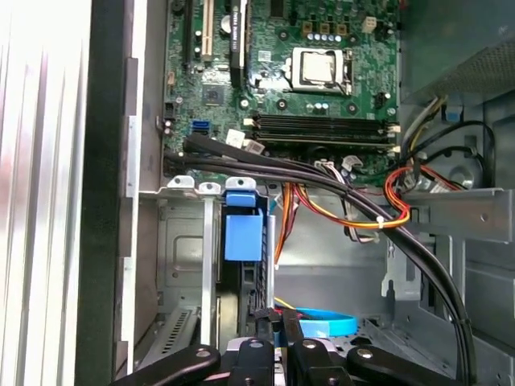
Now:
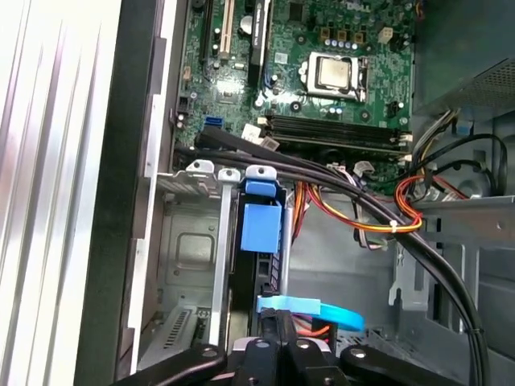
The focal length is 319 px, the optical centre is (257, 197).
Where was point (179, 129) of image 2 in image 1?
[167, 135]
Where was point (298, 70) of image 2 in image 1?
[282, 67]
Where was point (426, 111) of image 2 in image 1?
[414, 99]
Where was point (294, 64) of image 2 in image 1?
[277, 61]
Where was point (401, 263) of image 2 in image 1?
[392, 255]
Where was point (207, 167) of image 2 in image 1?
[187, 182]
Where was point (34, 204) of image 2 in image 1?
[32, 217]
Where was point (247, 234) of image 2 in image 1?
[230, 245]
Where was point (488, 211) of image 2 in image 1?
[473, 203]
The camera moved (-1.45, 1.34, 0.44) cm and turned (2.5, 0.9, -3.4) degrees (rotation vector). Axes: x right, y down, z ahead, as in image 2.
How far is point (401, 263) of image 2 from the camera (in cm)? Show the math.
Match in image 1: (392, 255)
Lens distortion: small
Corrected for the turn = (392, 255) rotated by (-2.5, -0.9, 3.4) degrees = (383, 277)
Disparity in x = 383 - 401 = -18 px
Pixels from centre = 383 - 257 = 126 px
Depth = (focal length * move right - pixels from centre * move ahead) / disparity = (319 * (-1.45) - 126 * 0.44) / (-18) = (-462.55 - 55.44) / (-18) = -517.99 / (-18) = 28.8 cm
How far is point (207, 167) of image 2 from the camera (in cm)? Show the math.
Match in image 1: (187, 182)
Lens distortion: small
Corrected for the turn = (187, 182) rotated by (-2.5, -0.9, 3.4) degrees = (182, 192)
Disparity in x = 182 - 207 = -25 px
Pixels from centre = 182 - 257 = -75 px
Depth = (focal length * move right - pixels from centre * move ahead) / disparity = (319 * (-1.45) - (-75) * 0.44) / (-25) = (-462.55 - (-33)) / (-25) = -429.55 / (-25) = 17.2 cm
